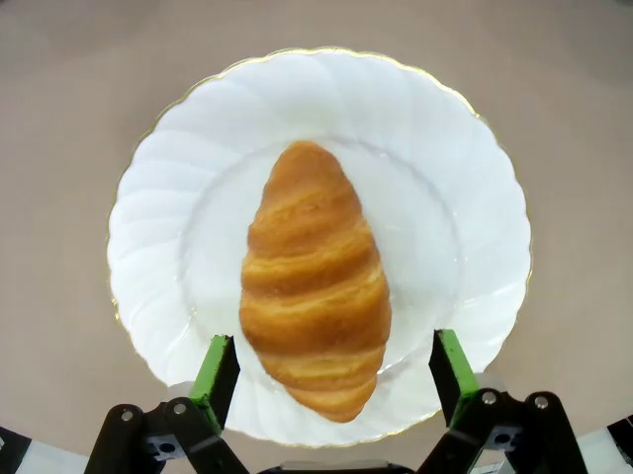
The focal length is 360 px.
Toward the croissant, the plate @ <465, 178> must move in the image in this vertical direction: down.
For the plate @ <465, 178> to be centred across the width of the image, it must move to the left.
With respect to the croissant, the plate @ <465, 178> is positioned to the right in the frame.
